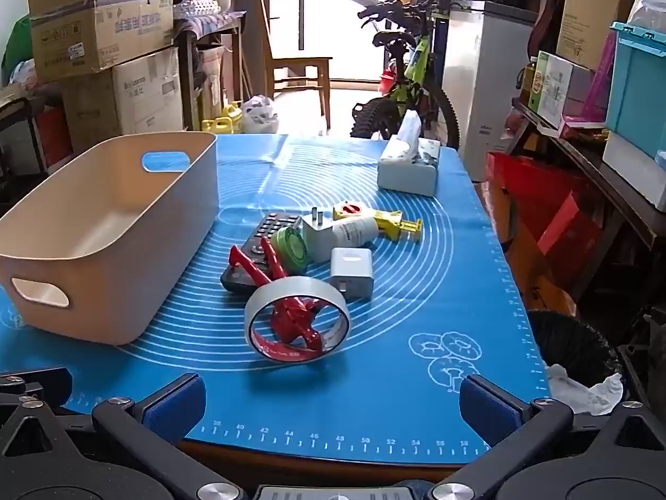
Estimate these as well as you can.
Q: To get the white charger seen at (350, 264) sliding away from the black remote, which side of it do I hit, left or right, camera view?
(A) right (B) left
A: B
Q: After img = np.fliplr(img), which side of the white charger is the black remote on, left or right?
(A) left (B) right
A: B
Q: Sorting detections by x descending, would the beige bin seen at (125, 256) come before or after an object sitting exactly at the image centre?
(A) before (B) after
A: B
Q: Which item needs a wide doorway for the arm to carry it through, the beige bin seen at (125, 256) or the white charger?
(A) the beige bin (B) the white charger
A: A
